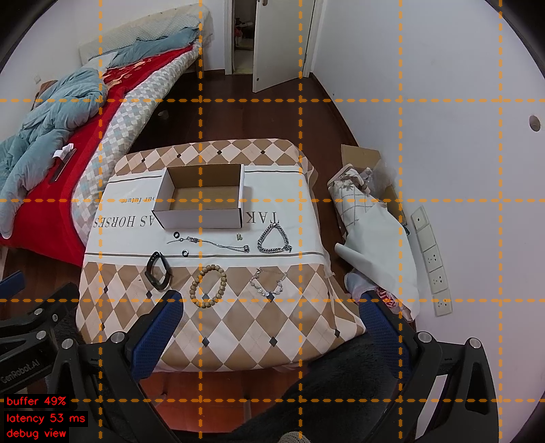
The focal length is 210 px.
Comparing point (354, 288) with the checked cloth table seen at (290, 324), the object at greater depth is point (354, 288).
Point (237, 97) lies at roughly 1564 millimeters from the camera.
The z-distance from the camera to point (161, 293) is 364 millimeters.
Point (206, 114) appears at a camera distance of 1407 millimeters.
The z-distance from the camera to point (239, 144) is 576 millimeters.
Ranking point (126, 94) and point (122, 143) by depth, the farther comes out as point (126, 94).
